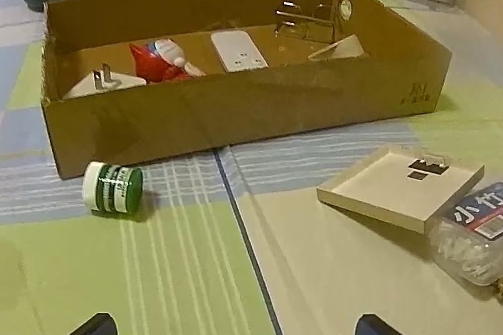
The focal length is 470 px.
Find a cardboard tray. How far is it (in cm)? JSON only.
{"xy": [250, 112], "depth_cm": 33.1}
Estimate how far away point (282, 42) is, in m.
0.48
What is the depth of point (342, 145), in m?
0.36
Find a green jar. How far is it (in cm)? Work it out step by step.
Position in the image: (114, 190)
Edge pixels: (82, 186), (143, 193)
Size in pixels = √((143 − 82)² + (193 − 186)²) = 61 px
Actual size ≈ 3.9 cm
Depth = focal length × actual size ÷ size in pixels = 470 × 3.9 ÷ 61 = 30.0 cm
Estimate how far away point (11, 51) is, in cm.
45.8
